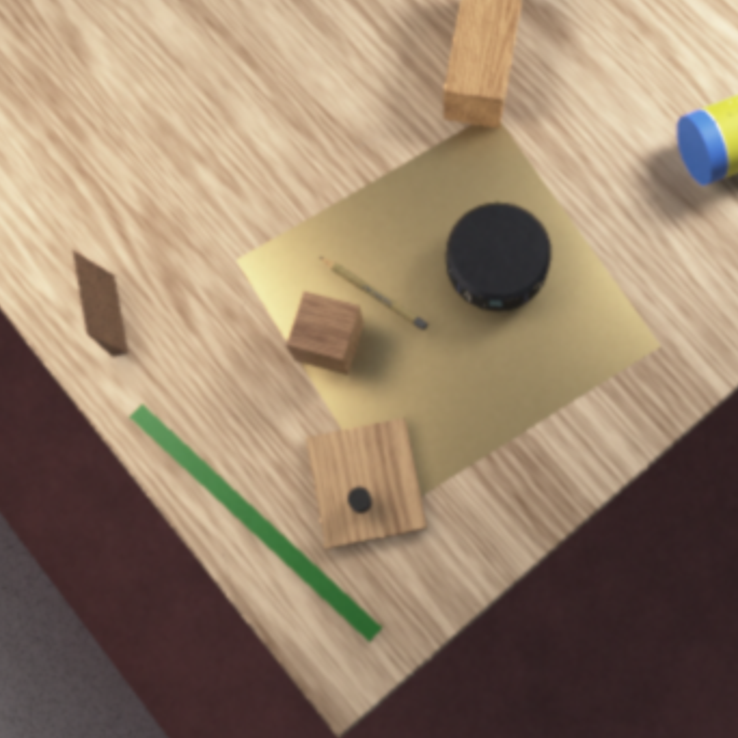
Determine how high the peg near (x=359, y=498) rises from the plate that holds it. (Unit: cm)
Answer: 1.8
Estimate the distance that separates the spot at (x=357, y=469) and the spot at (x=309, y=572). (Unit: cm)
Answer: 8.7
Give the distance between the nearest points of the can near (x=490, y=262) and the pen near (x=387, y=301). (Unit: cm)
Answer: 3.5
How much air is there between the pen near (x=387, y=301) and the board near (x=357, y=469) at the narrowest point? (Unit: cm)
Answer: 7.5
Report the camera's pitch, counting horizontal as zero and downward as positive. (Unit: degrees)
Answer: 74
